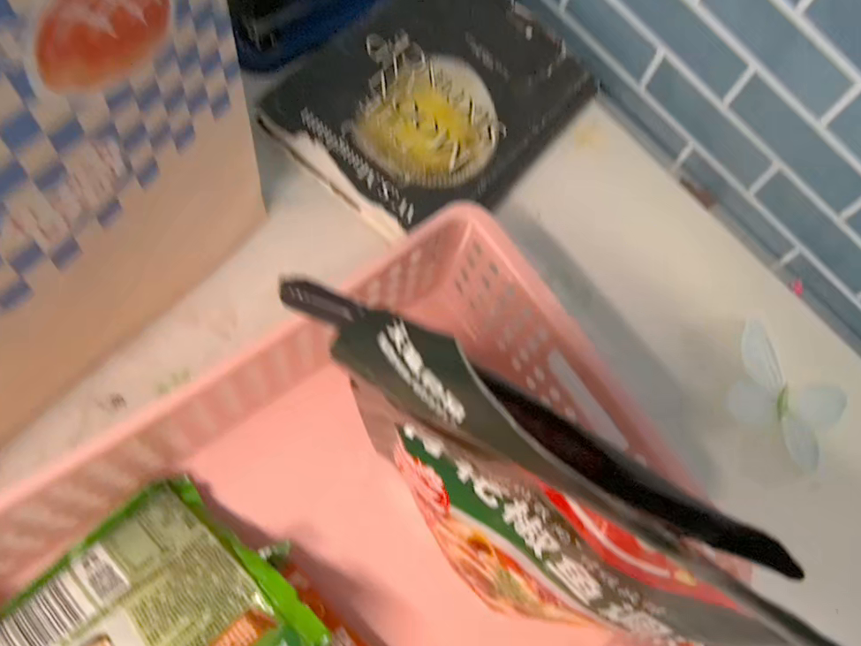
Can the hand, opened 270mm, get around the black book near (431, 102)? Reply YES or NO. YES
